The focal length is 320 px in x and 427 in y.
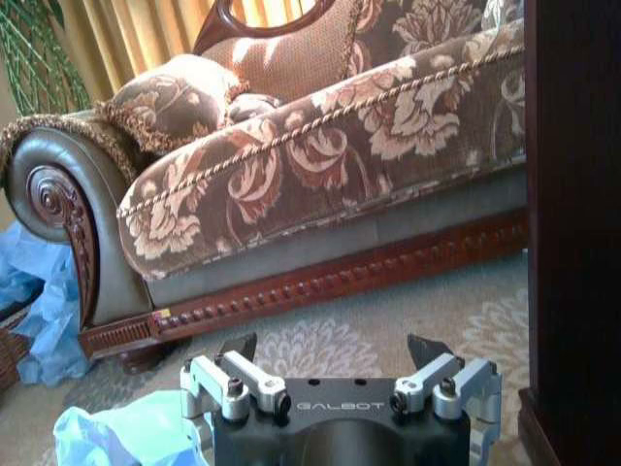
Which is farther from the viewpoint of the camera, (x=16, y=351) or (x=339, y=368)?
(x=16, y=351)

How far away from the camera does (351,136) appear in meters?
0.680

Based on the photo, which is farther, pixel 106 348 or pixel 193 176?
pixel 106 348

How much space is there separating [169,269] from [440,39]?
1.065 m

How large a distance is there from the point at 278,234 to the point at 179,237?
243mm

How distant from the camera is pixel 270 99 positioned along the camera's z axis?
136.7 cm

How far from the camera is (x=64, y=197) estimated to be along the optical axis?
32.76 inches

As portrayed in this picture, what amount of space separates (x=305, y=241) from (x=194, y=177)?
29.5cm

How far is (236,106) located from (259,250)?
1.985ft

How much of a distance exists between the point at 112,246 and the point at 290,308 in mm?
510

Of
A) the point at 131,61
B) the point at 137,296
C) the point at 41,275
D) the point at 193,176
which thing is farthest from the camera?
the point at 131,61

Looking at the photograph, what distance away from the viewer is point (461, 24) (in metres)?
1.117

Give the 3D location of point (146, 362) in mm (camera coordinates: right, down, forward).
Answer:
(-543, 298, 1019)

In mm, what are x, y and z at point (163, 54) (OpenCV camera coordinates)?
(-1060, -979, 2215)

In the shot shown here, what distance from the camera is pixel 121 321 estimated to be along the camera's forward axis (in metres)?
0.940

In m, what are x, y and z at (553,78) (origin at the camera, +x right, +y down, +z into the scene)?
(0.266, -0.135, 0.347)

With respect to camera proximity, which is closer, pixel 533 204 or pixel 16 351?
pixel 533 204

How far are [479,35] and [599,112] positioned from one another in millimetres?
438

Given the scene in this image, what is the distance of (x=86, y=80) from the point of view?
2216mm

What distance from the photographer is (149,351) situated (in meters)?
1.019

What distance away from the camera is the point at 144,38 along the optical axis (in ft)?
7.190

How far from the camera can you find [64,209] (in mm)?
839

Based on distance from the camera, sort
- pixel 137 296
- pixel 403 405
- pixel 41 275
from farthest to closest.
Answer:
pixel 41 275, pixel 137 296, pixel 403 405
